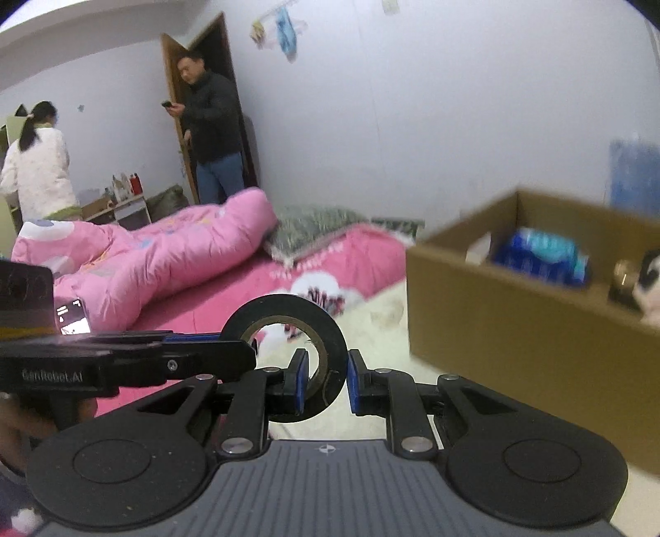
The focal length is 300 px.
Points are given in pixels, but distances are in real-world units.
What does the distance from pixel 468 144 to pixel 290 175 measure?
1.25m

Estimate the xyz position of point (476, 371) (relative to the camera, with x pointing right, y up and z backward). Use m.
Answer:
(0.123, -0.072, -0.229)

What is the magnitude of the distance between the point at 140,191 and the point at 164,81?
43.37 inches

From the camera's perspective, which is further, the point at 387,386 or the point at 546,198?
the point at 546,198

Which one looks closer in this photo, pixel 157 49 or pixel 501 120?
pixel 501 120

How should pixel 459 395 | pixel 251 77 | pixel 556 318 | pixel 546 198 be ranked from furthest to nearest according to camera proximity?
pixel 251 77 → pixel 546 198 → pixel 556 318 → pixel 459 395

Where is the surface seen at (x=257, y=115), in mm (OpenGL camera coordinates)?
(-516, 1233, -1985)

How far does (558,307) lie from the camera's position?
6.06 inches

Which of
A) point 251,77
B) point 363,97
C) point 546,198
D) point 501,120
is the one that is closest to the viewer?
point 546,198

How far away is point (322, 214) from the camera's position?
0.84 m

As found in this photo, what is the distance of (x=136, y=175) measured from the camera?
7.269 ft

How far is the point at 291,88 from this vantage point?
1.65 meters

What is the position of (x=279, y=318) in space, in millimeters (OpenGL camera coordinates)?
(-20, -14, -131)

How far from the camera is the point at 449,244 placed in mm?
303

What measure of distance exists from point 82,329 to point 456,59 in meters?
1.55

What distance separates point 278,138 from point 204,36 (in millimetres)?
1357

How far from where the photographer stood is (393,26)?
105.3 centimetres

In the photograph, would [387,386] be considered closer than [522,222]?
Yes

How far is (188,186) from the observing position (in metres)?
2.63

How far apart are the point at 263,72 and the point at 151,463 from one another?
225.9cm

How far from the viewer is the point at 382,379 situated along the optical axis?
9.3 cm

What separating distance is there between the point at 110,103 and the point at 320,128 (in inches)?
78.93

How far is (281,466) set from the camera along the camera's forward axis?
0.05 metres
